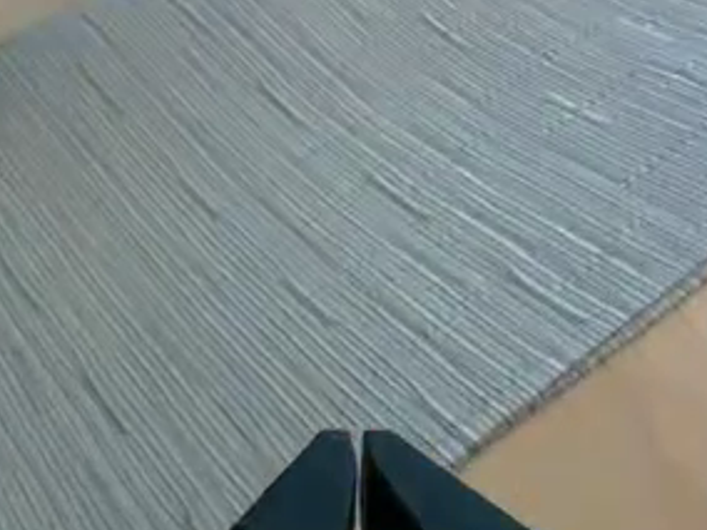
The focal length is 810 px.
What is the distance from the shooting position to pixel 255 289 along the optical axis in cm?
22.8

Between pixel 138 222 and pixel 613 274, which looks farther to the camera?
pixel 138 222

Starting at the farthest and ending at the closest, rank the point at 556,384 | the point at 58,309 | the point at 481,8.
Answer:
the point at 481,8 > the point at 58,309 > the point at 556,384

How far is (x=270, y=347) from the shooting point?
0.694ft

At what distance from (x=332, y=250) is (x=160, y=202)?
6.7cm

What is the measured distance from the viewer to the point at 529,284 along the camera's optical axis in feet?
0.687

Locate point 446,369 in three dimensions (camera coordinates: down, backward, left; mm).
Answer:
(25, -196, -22)

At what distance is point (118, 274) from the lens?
0.244m

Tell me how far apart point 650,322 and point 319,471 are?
129 millimetres

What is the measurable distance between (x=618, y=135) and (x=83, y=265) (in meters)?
0.166

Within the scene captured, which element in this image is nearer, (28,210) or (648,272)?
(648,272)

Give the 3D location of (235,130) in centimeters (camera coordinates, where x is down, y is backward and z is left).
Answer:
(-4.6, -28.4, 4.1)

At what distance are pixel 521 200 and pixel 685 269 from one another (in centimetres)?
4.9

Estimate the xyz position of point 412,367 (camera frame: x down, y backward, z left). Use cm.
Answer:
(2.5, -19.8, -1.4)

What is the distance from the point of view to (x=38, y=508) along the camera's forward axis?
0.622 feet

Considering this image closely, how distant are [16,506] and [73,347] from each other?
0.166 ft

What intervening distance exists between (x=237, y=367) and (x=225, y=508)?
41 millimetres

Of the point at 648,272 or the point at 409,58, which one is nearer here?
the point at 648,272

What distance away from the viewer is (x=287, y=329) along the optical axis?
21.5 cm

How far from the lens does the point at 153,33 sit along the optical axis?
347 millimetres

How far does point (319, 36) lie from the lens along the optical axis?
1.035 ft

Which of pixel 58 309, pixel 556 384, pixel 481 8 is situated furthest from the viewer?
pixel 481 8

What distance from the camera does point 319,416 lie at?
0.193 metres
